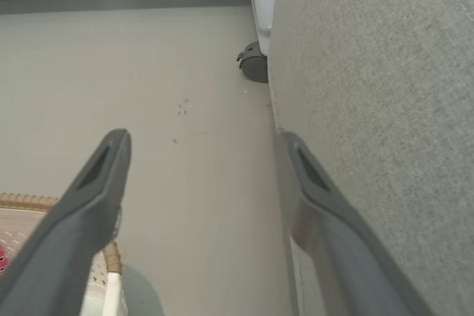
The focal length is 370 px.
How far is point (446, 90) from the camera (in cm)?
13.5
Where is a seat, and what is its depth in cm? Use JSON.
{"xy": [456, 67], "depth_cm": 13.5}
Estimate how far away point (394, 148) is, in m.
0.15
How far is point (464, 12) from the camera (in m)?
0.14
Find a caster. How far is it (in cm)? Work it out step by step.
Pixel: (252, 64)
Endpoints: (245, 49), (264, 82)
Apparent size = √((264 - 245)² + (82 - 49)²) = 38 px
Actual size ≈ 5.9 cm
Distance = focal length × actual size / apparent size = 370 × 5.9 / 38 = 57.4 cm
